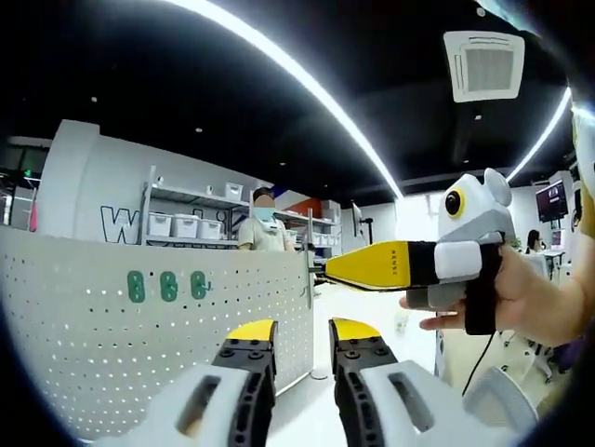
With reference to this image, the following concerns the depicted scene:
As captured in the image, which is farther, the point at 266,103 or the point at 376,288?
the point at 266,103

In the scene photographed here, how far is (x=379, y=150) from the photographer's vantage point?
121.34 inches

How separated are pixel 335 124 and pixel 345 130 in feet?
0.785

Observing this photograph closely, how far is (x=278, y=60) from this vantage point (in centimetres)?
111.3

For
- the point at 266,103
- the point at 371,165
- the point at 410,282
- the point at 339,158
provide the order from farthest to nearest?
the point at 371,165 → the point at 339,158 → the point at 266,103 → the point at 410,282

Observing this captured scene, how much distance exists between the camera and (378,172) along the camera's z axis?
3994 millimetres

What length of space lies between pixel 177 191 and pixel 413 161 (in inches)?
161.25

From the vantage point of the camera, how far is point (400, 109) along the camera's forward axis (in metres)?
2.006

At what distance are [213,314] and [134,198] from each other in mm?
2659

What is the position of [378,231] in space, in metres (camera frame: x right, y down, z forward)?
(2.358, 0.115, 5.662)

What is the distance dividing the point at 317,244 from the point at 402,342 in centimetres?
367.6

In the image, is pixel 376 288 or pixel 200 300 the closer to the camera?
pixel 376 288

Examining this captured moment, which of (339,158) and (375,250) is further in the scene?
(339,158)

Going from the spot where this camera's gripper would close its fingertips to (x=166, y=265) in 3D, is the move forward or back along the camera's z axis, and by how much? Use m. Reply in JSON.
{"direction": "forward", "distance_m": 0.103}

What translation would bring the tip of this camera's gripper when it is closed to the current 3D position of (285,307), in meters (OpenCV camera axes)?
(-0.032, 0.131, 0.295)

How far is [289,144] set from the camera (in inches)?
113.37

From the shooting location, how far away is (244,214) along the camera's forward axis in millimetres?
3410

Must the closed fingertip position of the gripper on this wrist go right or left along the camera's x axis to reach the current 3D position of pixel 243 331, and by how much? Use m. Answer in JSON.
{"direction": "left", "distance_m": 0.029}

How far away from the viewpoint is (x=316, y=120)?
7.730 feet

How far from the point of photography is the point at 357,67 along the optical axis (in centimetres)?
143.9

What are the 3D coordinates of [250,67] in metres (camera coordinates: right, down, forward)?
(-0.491, -1.549, 1.391)

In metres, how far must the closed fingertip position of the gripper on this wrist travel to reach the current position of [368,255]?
0.057

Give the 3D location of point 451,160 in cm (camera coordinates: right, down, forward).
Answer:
(320.9, -142.9, 311.5)

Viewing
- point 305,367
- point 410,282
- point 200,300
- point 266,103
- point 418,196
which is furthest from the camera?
point 418,196

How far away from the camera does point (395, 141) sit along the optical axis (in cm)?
276.1

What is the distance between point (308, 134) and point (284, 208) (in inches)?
84.16

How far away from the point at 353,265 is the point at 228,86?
225.2 centimetres
